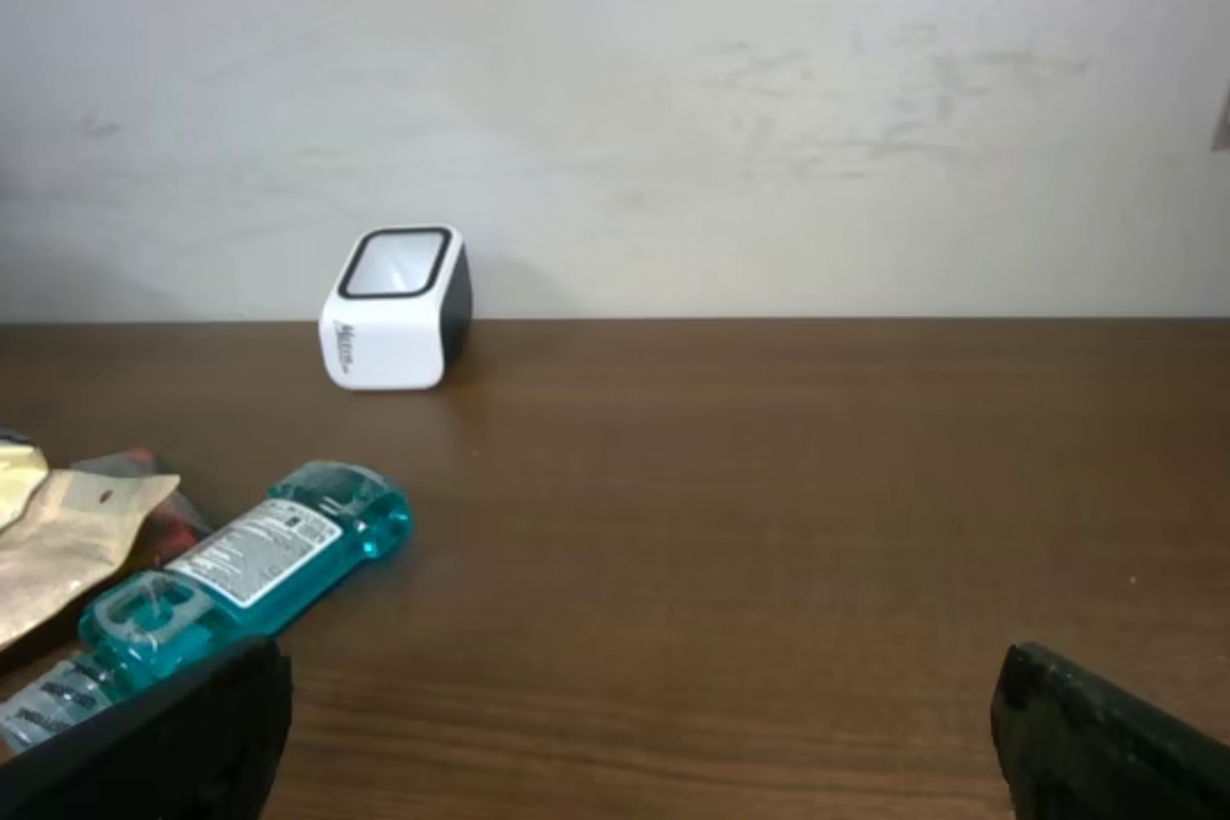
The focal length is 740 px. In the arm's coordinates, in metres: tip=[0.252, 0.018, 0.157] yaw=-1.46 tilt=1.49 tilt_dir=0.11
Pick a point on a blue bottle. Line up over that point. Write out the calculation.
Blue bottle: pixel (231, 591)
Going straight down, the gripper lands: below the image
Error right in the image ≈ -0.183 m
Error up in the image ≈ 0.169 m
Image right, in the arm's axes = (cos(yaw), sin(yaw)) = (cos(-1.46), sin(-1.46)) = (0.111, -0.994)
Image up, in the arm's axes = (-sin(yaw), cos(yaw)) = (0.994, 0.111)
Move = error right × image right + error up × image up = -0.183 × (0.111, -0.994) + 0.169 × (0.994, 0.111) = (0.148, 0.201) m
Target = tip + move = (0.252, 0.018) + (0.148, 0.201) = (0.400, 0.219) m
Length of the move = √(0.148² + 0.201²) = 0.250 m
Lined up before the move (within 0.02 m)? 0.250 ≥ 0.02, so no
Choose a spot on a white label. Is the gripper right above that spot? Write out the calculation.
White label: pixel (276, 536)
Going straight down, the gripper lands: below the image
Error right in the image ≈ -0.178 m
Error up in the image ≈ 0.203 m
Image right, in the arm's axes = (cos(yaw), sin(yaw)) = (cos(-1.46), sin(-1.46)) = (0.111, -0.994)
Image up, in the arm's axes = (-sin(yaw), cos(yaw)) = (0.994, 0.111)
Move = error right × image right + error up × image up = -0.178 × (0.111, -0.994) + 0.203 × (0.994, 0.111) = (0.182, 0.199) m
Target = tip + move = (0.252, 0.018) + (0.182, 0.199) = (0.434, 0.217) m
Length of the move = √(0.182² + 0.199²) = 0.270 m
Lined up (within 0.02 m)? 0.270 ≥ 0.02, so no
